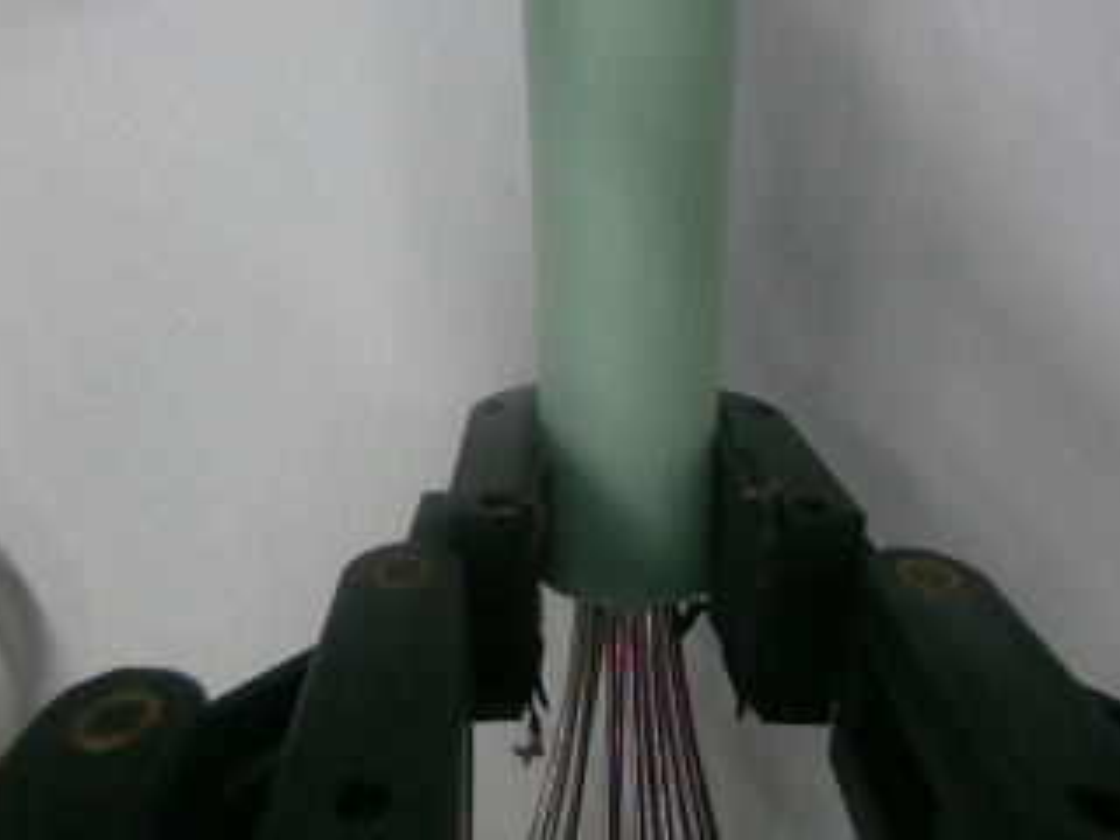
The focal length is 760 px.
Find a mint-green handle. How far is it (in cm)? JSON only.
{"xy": [631, 61], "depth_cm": 7.8}
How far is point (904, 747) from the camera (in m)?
0.063
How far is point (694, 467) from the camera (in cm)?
8.9
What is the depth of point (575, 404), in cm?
8.8
